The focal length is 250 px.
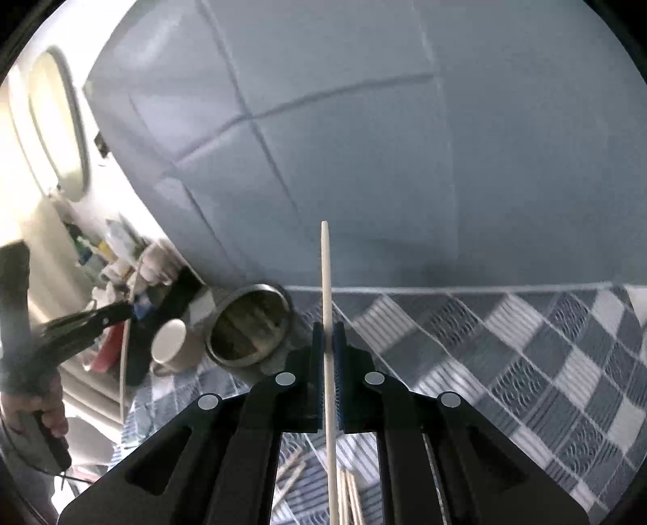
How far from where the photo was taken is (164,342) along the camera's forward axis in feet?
1.364

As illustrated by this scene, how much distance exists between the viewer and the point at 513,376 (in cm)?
23.3

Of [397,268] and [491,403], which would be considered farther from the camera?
[397,268]

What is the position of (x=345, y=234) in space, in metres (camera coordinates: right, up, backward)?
(0.031, 0.047, -0.342)

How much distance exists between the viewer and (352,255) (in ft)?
1.215

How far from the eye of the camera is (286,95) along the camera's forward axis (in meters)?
0.216

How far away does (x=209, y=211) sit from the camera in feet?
1.288

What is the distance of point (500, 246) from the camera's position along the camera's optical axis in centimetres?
26.9

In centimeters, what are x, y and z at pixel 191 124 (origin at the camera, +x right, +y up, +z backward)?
(-18.3, 20.0, -26.8)

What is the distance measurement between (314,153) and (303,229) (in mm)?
123

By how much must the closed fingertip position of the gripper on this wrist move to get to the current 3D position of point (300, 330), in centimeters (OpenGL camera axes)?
(-2.4, -2.5, -11.3)

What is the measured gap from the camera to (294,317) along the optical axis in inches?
9.17

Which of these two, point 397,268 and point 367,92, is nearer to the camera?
point 367,92

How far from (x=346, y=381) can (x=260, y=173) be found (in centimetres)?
29.2

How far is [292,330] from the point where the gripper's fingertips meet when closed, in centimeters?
10.4

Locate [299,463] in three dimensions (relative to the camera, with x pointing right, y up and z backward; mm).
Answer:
(-31, -255, -251)

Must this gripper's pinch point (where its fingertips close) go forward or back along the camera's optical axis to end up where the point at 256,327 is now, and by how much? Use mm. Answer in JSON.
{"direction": "forward", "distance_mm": 157}

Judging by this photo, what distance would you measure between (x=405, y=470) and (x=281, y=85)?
298 millimetres

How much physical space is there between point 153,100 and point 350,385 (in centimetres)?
43.0

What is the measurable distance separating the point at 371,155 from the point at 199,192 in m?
0.283

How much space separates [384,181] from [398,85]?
0.111 metres

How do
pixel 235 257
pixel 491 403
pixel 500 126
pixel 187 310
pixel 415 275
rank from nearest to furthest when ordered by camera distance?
pixel 500 126 → pixel 491 403 → pixel 415 275 → pixel 235 257 → pixel 187 310

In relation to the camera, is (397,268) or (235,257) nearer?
(397,268)

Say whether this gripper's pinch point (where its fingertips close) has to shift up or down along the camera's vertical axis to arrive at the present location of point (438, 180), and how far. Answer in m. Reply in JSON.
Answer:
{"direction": "up", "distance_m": 0.133}

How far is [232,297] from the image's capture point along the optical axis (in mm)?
279

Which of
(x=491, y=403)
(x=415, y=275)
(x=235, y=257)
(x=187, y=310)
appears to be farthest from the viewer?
(x=187, y=310)

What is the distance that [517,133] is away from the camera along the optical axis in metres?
0.162
